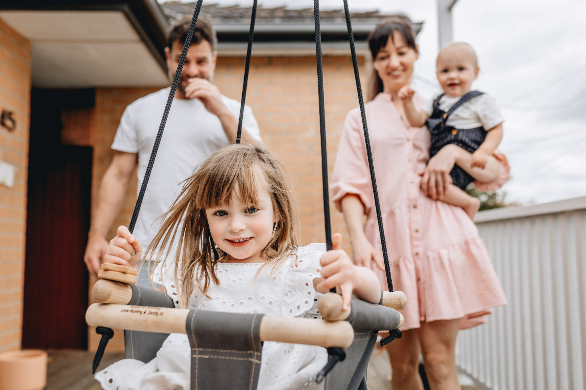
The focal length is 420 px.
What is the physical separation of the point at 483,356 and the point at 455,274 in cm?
189

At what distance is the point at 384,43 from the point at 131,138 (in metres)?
1.25

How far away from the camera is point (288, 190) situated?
55.7 inches

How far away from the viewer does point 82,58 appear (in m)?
3.62

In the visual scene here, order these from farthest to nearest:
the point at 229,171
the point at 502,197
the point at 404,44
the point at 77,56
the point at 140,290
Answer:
the point at 502,197, the point at 77,56, the point at 404,44, the point at 229,171, the point at 140,290

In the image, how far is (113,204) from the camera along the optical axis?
2.15 metres

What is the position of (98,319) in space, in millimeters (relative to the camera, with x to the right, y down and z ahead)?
(-391, 251, 851)

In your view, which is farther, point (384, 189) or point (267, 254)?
point (384, 189)

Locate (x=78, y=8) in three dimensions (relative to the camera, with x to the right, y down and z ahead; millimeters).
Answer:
(-1419, -1236, 2791)

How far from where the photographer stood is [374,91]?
1955mm

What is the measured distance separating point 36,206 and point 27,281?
78 cm

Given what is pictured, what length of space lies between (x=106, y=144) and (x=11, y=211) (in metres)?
1.43

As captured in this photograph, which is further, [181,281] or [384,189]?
[384,189]

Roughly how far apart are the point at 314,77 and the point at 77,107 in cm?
247

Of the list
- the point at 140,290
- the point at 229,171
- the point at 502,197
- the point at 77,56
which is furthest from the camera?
the point at 502,197

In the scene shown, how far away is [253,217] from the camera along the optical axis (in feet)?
4.03

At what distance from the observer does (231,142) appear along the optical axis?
191cm

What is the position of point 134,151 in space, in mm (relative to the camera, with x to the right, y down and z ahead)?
(-783, -213, 2080)

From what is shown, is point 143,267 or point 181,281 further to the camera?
point 143,267

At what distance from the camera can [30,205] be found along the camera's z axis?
14.5ft

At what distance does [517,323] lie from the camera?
8.21ft

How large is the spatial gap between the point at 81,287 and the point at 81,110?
185 cm

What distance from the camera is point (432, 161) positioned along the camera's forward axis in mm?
1617
